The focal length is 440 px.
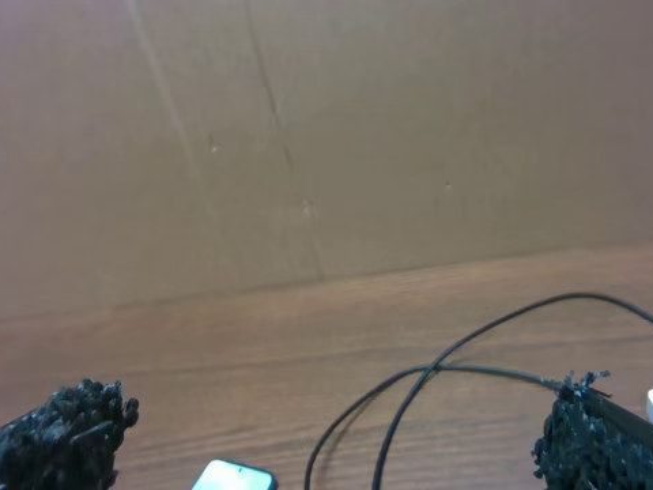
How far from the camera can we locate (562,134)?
0.499 metres

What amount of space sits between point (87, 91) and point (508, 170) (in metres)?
0.553

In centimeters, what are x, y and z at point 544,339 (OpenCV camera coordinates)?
(22.4, 9.7, 44.3)

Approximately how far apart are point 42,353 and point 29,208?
227 mm

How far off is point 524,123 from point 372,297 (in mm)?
284

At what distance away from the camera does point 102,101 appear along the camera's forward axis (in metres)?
0.593

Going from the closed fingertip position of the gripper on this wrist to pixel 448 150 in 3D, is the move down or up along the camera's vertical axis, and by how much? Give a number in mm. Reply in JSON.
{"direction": "up", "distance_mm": 150}

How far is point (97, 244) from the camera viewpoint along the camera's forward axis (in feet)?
2.338

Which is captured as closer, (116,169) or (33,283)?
(116,169)

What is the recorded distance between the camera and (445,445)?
372 millimetres

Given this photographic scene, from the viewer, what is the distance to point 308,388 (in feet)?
1.557

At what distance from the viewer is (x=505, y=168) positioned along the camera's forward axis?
1.745 feet

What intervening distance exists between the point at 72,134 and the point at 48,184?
0.340 feet

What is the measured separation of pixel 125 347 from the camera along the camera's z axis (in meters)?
0.645

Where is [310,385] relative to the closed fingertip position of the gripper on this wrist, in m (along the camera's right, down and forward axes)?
(-0.019, 0.117, 0.383)

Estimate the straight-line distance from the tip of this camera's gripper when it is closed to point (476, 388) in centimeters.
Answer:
36.4

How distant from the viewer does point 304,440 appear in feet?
1.367

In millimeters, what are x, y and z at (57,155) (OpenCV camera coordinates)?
(-389, -129, 648)

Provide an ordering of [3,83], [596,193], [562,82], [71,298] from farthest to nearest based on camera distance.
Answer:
[71,298], [3,83], [596,193], [562,82]

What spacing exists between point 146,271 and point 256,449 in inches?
15.88

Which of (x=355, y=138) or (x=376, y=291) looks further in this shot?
(x=376, y=291)

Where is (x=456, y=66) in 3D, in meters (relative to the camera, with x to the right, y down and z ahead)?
(0.146, -0.201, 0.488)

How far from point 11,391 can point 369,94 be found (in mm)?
632

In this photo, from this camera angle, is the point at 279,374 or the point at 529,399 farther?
the point at 279,374

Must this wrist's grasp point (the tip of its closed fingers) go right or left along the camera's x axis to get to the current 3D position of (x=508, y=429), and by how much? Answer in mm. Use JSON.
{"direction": "right", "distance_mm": 152}

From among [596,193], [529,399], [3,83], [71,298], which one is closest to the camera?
[529,399]

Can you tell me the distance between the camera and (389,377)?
0.452 m
